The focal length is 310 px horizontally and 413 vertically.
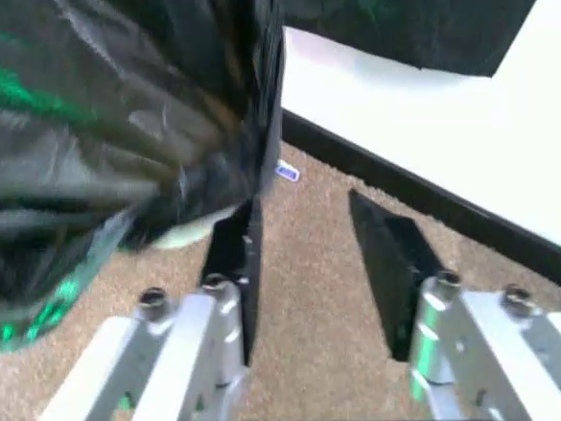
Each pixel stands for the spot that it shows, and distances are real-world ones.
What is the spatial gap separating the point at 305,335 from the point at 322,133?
0.903ft

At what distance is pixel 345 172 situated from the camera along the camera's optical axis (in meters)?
0.584

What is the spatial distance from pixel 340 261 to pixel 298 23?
269 mm

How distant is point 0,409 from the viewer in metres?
0.346

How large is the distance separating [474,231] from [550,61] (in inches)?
9.12

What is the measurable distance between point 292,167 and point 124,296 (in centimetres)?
31.9

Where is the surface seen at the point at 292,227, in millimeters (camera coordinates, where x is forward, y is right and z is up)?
(516, 19, -22)

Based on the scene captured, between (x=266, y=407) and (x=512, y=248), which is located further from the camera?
(x=512, y=248)

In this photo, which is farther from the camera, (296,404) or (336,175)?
(336,175)

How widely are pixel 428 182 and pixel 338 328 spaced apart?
0.851ft

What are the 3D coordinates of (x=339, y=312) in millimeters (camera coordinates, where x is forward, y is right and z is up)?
(456, 87, -112)

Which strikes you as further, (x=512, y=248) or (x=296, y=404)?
(x=512, y=248)

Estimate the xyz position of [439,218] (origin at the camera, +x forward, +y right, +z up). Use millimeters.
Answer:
(562, 286, -10)

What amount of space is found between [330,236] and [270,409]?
22.3 centimetres

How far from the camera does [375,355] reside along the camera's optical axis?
16.98 inches

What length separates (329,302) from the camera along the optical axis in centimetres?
46.1

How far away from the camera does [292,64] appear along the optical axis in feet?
1.706

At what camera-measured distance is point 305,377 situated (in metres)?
0.407

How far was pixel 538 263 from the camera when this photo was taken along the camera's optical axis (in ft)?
1.743

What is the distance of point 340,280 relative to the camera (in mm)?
480

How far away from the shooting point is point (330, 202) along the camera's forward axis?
1.792 feet
